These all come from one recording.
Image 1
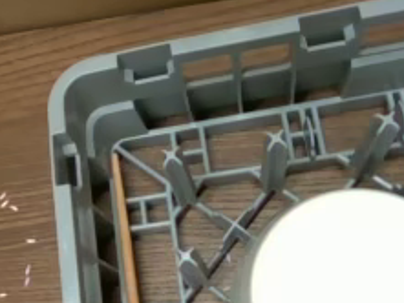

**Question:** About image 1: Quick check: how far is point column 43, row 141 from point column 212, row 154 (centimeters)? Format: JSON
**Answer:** {"result_cm": 12.4}

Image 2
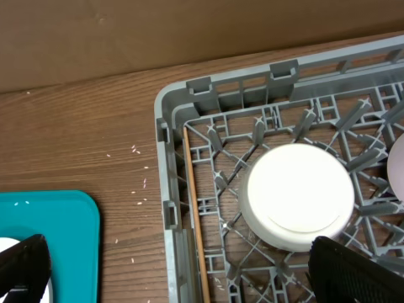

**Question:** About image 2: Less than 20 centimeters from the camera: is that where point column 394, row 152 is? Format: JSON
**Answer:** {"result": false}

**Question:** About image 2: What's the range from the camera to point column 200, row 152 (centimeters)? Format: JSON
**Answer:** {"result_cm": 39.5}

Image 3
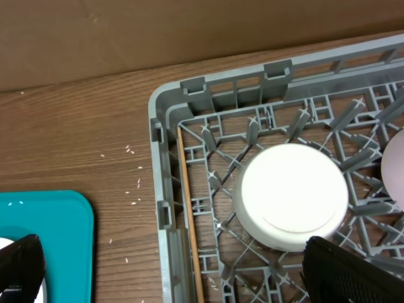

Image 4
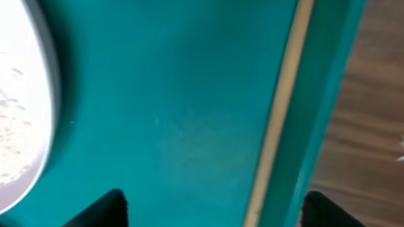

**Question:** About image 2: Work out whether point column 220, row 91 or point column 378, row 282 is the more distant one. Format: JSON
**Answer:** {"result": "point column 220, row 91"}

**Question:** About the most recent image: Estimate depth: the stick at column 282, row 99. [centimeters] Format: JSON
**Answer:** {"result_cm": 14.6}

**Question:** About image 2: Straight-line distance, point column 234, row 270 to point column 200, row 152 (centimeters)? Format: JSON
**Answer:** {"result_cm": 16.1}

